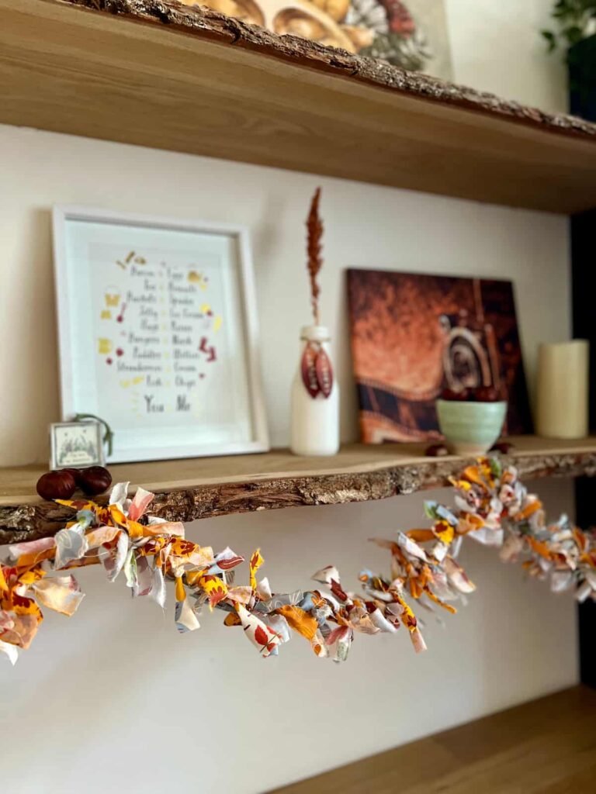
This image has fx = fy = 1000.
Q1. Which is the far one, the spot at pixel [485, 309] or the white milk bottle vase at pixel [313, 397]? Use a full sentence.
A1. Given the spot at pixel [485, 309] and the white milk bottle vase at pixel [313, 397], the farther one from the lens is the spot at pixel [485, 309].

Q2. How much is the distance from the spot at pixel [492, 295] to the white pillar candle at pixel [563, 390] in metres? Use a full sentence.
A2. A string stretched from the spot at pixel [492, 295] to the white pillar candle at pixel [563, 390] would measure 0.17 metres.

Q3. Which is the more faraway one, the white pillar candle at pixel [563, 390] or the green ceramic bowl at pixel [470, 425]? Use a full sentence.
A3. Of the white pillar candle at pixel [563, 390] and the green ceramic bowl at pixel [470, 425], the more remote from the camera is the white pillar candle.

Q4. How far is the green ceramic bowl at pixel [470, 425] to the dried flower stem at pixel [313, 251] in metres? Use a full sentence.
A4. The distance separating the green ceramic bowl at pixel [470, 425] and the dried flower stem at pixel [313, 251] is roughly 0.28 metres.

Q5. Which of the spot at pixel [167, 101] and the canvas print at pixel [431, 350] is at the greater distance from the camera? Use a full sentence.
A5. Between the spot at pixel [167, 101] and the canvas print at pixel [431, 350], the greater distance from the camera belongs to the canvas print at pixel [431, 350].

